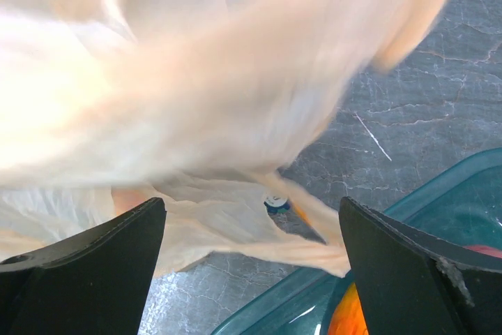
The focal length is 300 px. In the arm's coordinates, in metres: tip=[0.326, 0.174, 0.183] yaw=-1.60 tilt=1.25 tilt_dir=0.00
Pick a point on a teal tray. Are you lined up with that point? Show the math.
Teal tray: at (482, 205)
Spot straight below the gripper: (266, 244)
Error right in the picture ≈ 0.221 m
Error up in the picture ≈ 0.035 m
Picture right, in the arm's axes = (cos(yaw), sin(yaw)) = (cos(-1.60), sin(-1.60)) = (-0.029, -1.000)
Picture up, in the arm's axes = (-sin(yaw), cos(yaw)) = (1.000, -0.029)
Move = error right × picture right + error up × picture up = 0.221 × (-0.029, -1.000) + 0.035 × (1.000, -0.029) = (0.029, -0.222) m
Target = tip + move = (0.326, 0.174) + (0.029, -0.222) = (0.355, -0.048) m
Length of the move = √(0.029² + (-0.222)²) = 0.224 m
Lined up (within 0.02 m)? 0.224 ≥ 0.02, so no
